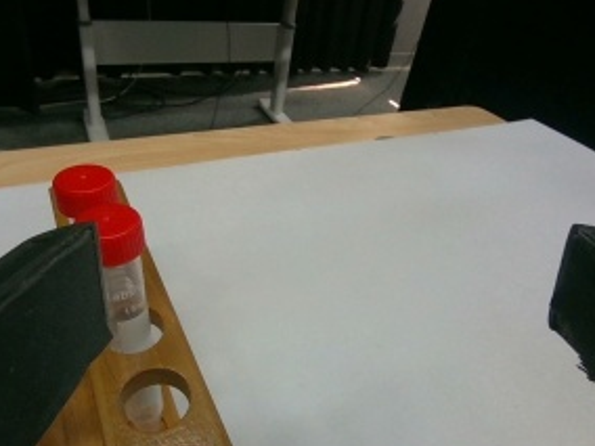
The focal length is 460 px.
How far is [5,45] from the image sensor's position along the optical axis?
1.374 meters

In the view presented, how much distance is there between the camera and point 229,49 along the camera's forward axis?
178.3cm

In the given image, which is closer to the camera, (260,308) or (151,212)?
(260,308)

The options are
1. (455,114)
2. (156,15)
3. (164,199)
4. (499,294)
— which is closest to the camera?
(499,294)

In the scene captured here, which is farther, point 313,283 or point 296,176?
point 296,176

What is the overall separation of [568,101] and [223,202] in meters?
1.026

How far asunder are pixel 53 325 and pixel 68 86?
2.199 meters

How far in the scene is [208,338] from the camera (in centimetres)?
27.1

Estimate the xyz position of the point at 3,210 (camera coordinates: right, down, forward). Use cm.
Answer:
(-21.9, -0.9, 33.0)

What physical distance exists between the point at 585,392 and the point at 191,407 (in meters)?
0.259

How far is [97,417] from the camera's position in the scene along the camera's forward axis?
0.464 feet

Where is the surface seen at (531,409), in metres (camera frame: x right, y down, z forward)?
(0.137, 0.110, 0.269)

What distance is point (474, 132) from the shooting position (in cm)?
59.7

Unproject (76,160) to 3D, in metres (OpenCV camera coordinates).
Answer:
(-0.214, -0.061, 0.433)

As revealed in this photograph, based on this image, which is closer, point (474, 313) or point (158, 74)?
point (474, 313)

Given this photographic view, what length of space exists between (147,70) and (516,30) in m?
1.572

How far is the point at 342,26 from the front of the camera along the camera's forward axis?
95.01 inches

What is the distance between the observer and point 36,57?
187.0cm

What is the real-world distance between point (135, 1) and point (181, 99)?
0.432 metres

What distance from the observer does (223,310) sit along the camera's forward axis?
0.290 meters

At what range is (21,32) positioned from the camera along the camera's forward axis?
1.335 m

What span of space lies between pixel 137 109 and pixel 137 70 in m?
0.315

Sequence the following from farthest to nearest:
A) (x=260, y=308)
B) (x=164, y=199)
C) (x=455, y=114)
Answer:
(x=455, y=114) > (x=164, y=199) > (x=260, y=308)
